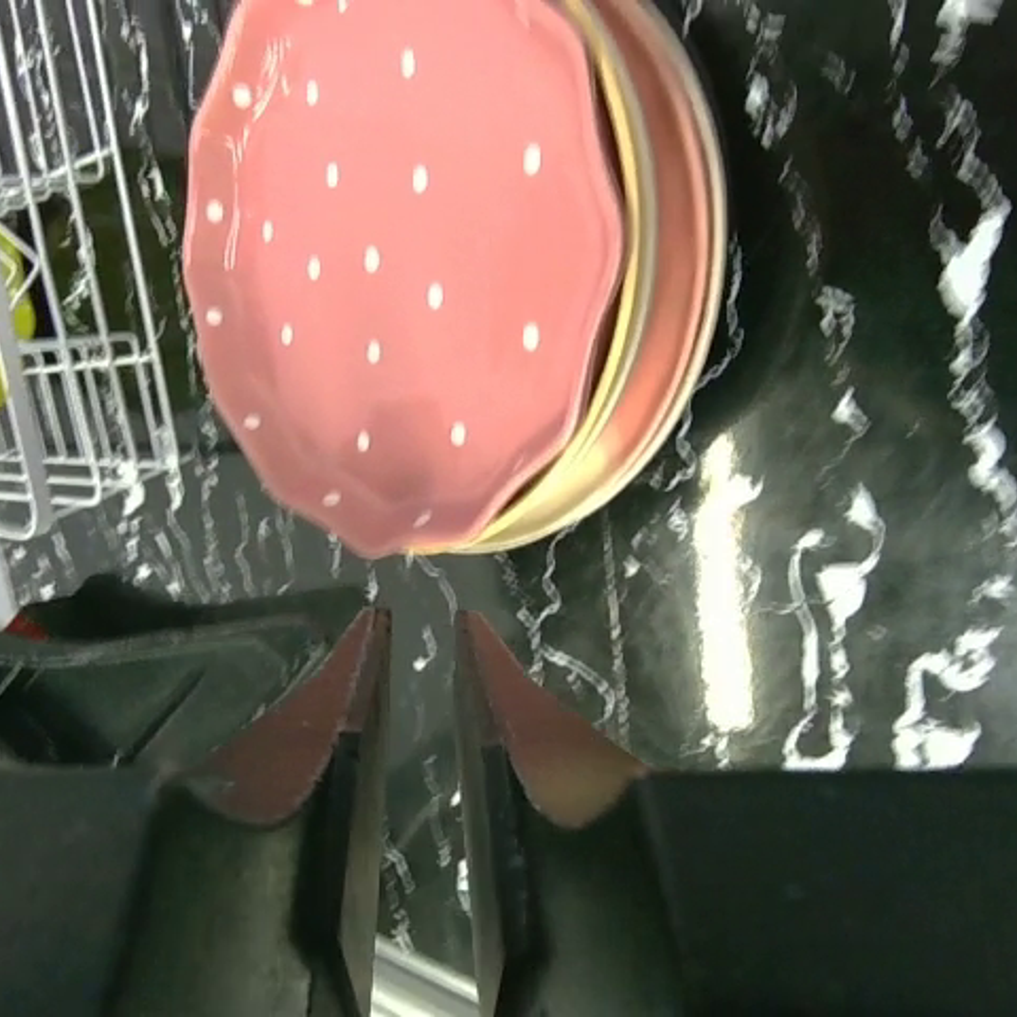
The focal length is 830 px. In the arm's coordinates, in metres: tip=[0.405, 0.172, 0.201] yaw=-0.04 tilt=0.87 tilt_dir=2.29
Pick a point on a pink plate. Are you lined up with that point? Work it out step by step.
Pink plate: at (405, 232)
Spot straight below the gripper: (770, 453)
Offset right in the image ≈ -0.095 m
Offset up in the image ≈ 0.074 m
Image right, in the arm's axes = (cos(yaw), sin(yaw)) = (cos(-0.04), sin(-0.04)) = (0.999, -0.040)
Image up, in the arm's axes = (-sin(yaw), cos(yaw)) = (0.040, 0.999)
Move = offset right × image right + offset up × image up = -0.095 × (0.999, -0.040) + 0.074 × (0.040, 0.999) = (-0.092, 0.078) m
Goal = tip + move = (0.405, 0.172) + (-0.092, 0.078) = (0.313, 0.250) m
Length of the move = √((-0.092)² + 0.078²) = 0.121 m
Lined up (within 0.02 m)? 0.121 ≥ 0.02, so no
